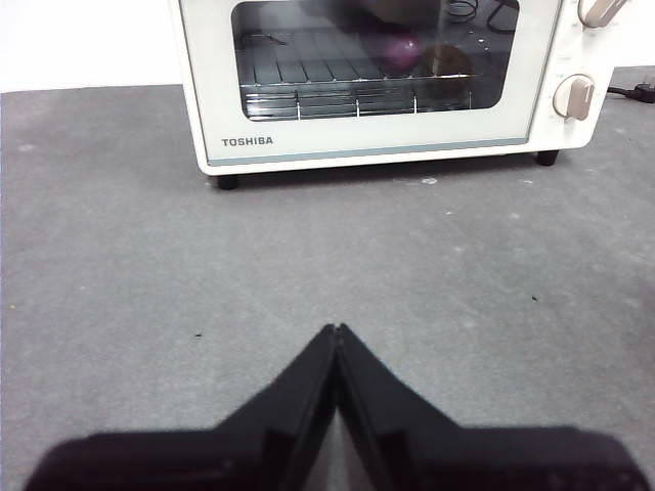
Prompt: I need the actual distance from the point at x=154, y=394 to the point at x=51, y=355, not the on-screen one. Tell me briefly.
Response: 72 millimetres or so.

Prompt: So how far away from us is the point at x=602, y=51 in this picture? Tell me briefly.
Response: Roughly 388 millimetres from the viewpoint.

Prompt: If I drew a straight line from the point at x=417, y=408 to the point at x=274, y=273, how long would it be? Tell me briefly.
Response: That's roughly 256 millimetres.

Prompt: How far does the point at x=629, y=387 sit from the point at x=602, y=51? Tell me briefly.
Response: About 281 millimetres apart.

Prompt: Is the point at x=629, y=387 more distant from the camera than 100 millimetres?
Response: Yes.

